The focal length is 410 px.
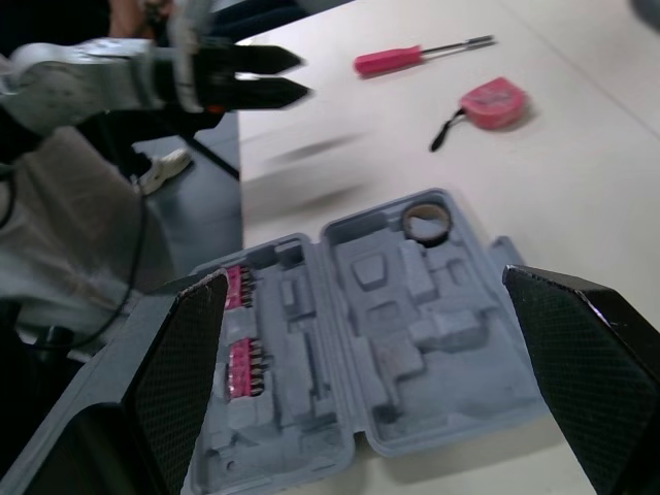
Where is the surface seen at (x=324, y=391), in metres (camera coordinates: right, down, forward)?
(-0.005, 0.101, 0.281)

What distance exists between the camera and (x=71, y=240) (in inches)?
26.02

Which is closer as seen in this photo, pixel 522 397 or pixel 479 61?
pixel 522 397

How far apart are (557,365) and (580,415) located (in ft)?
0.033

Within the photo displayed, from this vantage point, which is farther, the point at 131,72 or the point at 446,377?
the point at 131,72

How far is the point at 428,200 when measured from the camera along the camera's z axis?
36.0cm

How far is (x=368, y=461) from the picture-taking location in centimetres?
25.8

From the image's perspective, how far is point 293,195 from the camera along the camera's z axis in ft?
1.428

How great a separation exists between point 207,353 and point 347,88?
1.662 feet

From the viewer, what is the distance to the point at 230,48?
355 millimetres

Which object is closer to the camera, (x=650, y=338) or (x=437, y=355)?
(x=650, y=338)

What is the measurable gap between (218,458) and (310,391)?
82 millimetres

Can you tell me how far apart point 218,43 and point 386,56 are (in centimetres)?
24.6

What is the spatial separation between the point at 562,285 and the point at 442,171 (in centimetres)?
33.8

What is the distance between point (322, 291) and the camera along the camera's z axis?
327 mm

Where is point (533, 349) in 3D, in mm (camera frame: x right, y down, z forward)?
(46, 23, 91)

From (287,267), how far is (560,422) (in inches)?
11.88

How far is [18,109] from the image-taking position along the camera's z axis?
1.148 feet

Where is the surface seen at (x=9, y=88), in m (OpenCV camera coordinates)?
(-0.277, -0.137, 0.342)

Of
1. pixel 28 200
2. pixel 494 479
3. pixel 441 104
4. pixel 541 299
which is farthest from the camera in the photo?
pixel 28 200

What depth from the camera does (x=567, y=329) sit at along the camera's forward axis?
76 mm

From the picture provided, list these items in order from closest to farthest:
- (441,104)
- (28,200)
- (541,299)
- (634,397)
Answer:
(634,397) → (541,299) → (441,104) → (28,200)

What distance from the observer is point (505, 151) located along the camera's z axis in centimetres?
39.6
